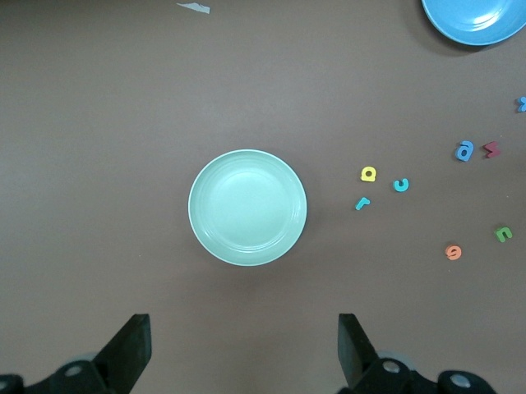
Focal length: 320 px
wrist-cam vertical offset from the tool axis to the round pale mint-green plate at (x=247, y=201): 1.1 in up
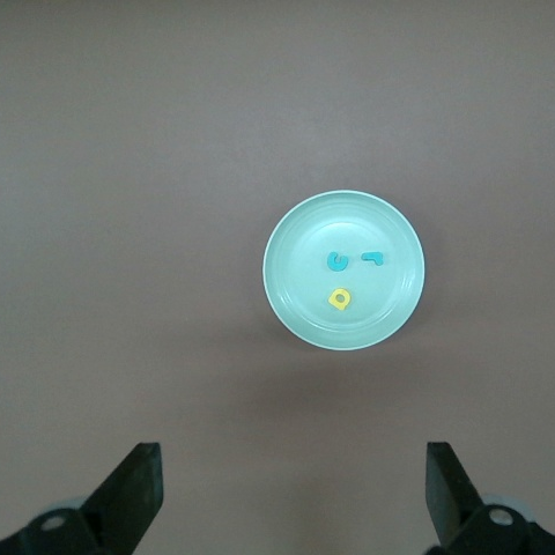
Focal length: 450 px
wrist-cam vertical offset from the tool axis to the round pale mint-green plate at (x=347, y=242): 3.1 in up
